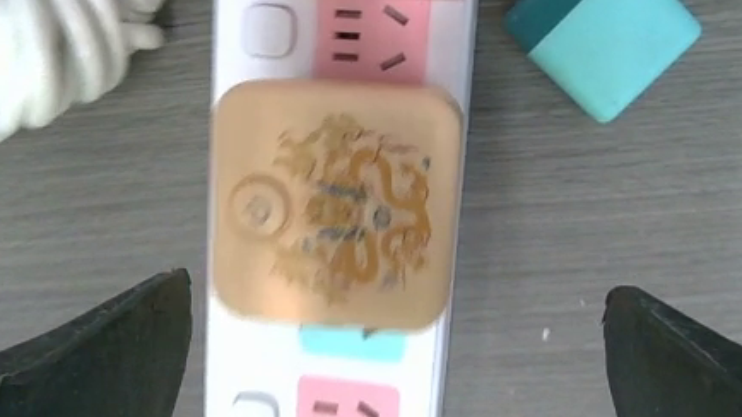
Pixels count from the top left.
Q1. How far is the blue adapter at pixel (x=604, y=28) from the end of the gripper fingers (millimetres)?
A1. about 112 mm

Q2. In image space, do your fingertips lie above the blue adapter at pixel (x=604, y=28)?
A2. no

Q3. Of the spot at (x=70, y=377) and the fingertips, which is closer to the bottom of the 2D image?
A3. the spot at (x=70, y=377)

